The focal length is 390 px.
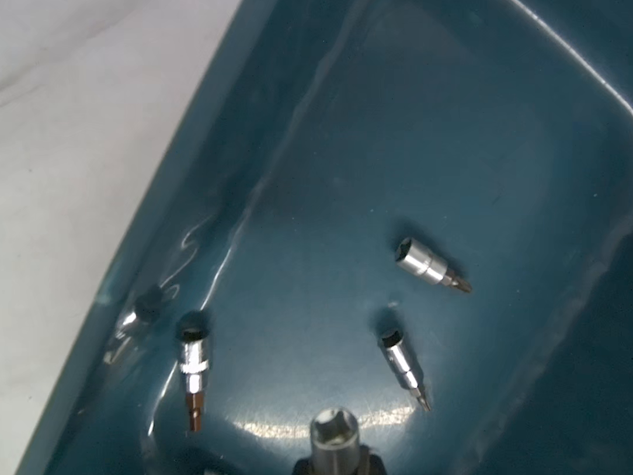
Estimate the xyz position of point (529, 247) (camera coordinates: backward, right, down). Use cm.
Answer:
(-15.7, 8.6, 0.4)

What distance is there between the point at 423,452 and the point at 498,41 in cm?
15.8

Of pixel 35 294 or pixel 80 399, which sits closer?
pixel 80 399

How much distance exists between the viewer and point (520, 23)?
13.8cm

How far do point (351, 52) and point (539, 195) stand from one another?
88 mm

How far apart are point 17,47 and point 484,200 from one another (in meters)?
0.17

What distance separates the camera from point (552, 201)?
0.15 metres

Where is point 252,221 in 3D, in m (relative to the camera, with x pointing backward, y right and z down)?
(-0.142, -0.023, -0.005)

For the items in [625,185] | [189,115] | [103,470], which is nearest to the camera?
[189,115]

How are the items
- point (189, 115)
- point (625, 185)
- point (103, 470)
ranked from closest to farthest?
point (189, 115) → point (103, 470) → point (625, 185)

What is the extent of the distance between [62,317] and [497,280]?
167 millimetres

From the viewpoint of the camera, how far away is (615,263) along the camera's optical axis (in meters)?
0.16

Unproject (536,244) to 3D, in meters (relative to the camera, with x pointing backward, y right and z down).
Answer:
(-0.157, 0.088, 0.003)

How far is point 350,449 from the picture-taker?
0.09m

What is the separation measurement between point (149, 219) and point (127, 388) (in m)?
0.10

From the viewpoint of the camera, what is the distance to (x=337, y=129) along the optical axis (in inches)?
5.45

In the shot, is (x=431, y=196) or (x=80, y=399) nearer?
(x=80, y=399)

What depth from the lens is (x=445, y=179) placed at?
0.15 m

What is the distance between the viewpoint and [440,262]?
0.15m

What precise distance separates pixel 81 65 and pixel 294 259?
9.1cm

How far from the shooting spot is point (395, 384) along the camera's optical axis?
163 millimetres

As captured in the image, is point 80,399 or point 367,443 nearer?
point 80,399

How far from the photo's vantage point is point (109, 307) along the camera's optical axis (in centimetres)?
7.9
